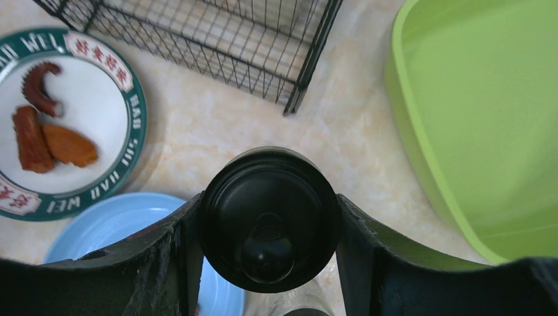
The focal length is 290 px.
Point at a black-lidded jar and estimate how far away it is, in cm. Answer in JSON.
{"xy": [270, 216], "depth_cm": 10.6}
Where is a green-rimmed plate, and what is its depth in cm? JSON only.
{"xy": [95, 88], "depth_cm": 30.6}
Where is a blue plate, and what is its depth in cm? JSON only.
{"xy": [122, 214], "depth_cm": 28.7}
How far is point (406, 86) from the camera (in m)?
0.251
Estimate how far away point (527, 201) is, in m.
0.328
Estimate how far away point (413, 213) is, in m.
0.323
